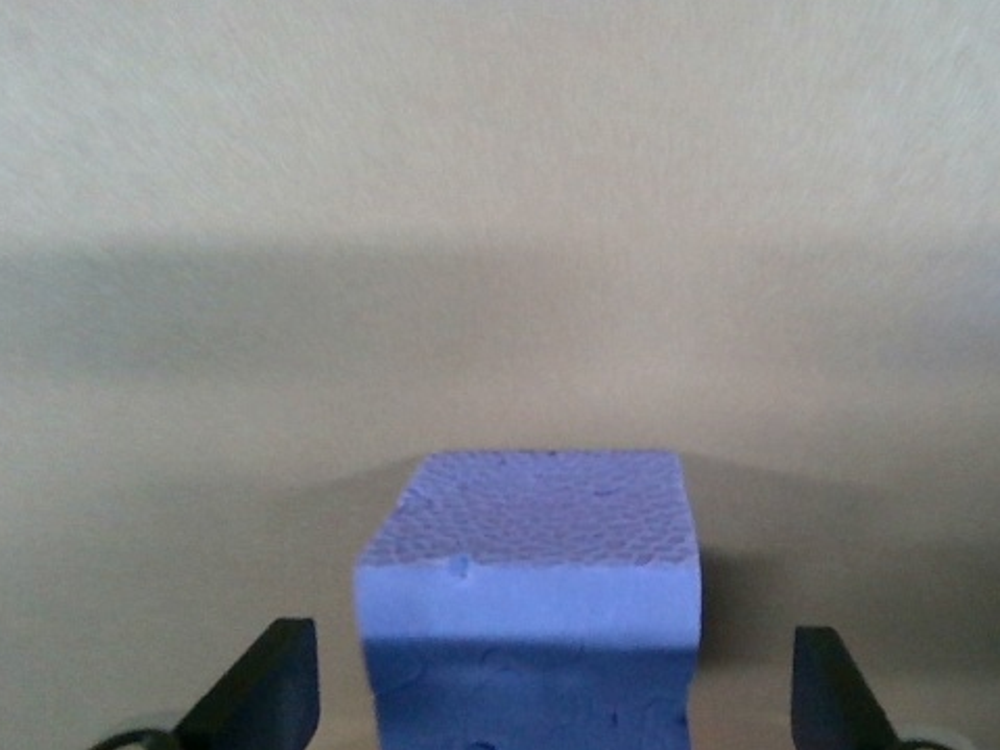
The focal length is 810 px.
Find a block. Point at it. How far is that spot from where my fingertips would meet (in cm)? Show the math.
Where the fingertips would meet: at (557, 668), depth ~ 16.4 cm
Block: at (529, 577), depth ~ 13.0 cm
Ahead = object depth - fingertip depth = 13.0 - 16.4 = -3.4 cm
Right of the fingertips ~ -0.2 cm
Down from the fingertips ~ -2.8 cm
Total distance = sqrt(ahead**2 + right**2 + down**2) = sqrt((-3.4)**2 + (-0.2)**2 + (-2.8)**2) = 4.4 cm
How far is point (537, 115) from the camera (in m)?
0.174
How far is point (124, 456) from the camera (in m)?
0.192
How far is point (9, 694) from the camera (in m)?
0.206
